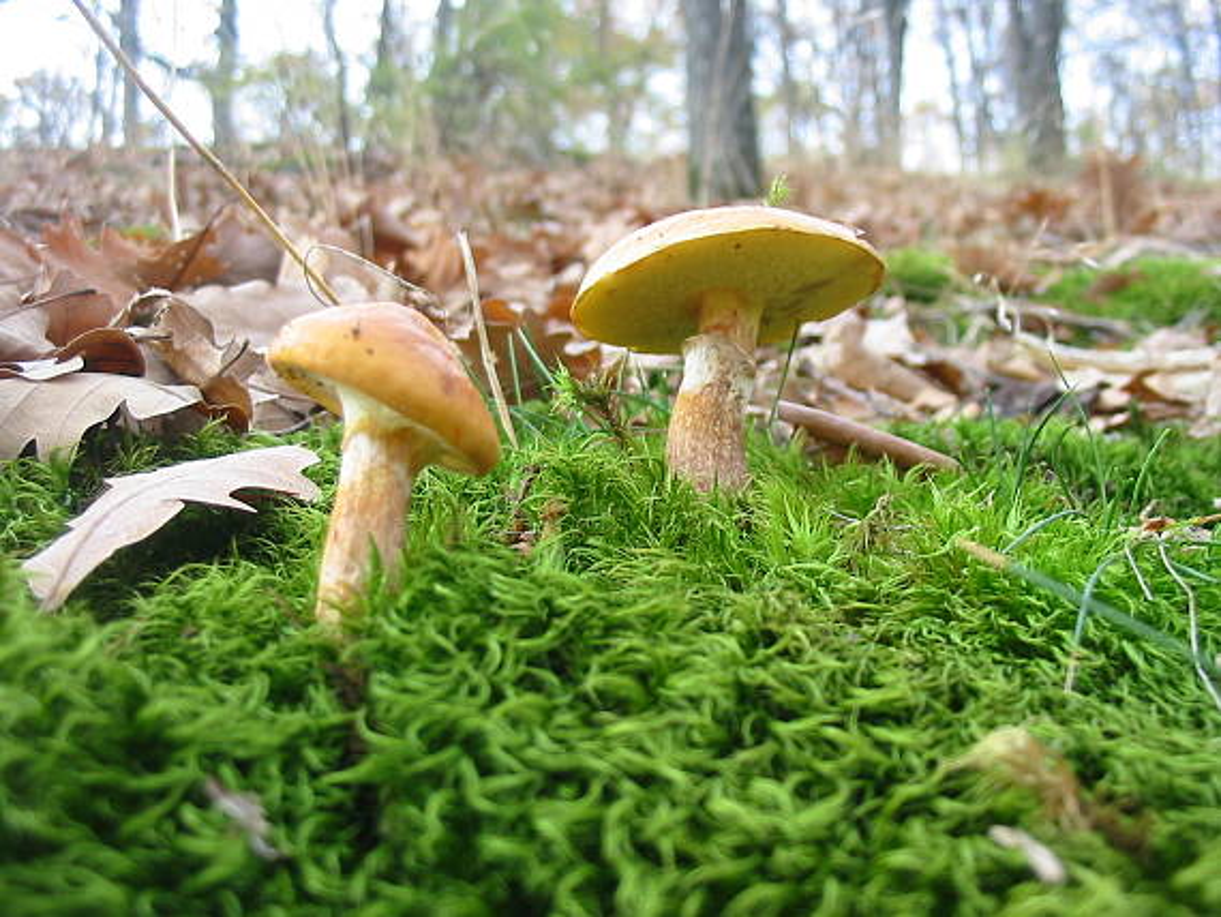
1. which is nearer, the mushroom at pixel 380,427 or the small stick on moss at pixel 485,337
the mushroom
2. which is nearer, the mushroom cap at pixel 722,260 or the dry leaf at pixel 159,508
the dry leaf
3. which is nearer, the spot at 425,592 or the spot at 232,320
the spot at 425,592
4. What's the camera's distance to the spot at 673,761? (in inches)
5.7 inches
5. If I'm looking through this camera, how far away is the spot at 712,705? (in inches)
6.1 inches
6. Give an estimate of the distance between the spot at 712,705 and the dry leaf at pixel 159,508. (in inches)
4.2 inches
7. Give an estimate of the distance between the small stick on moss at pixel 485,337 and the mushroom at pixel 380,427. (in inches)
2.7 inches
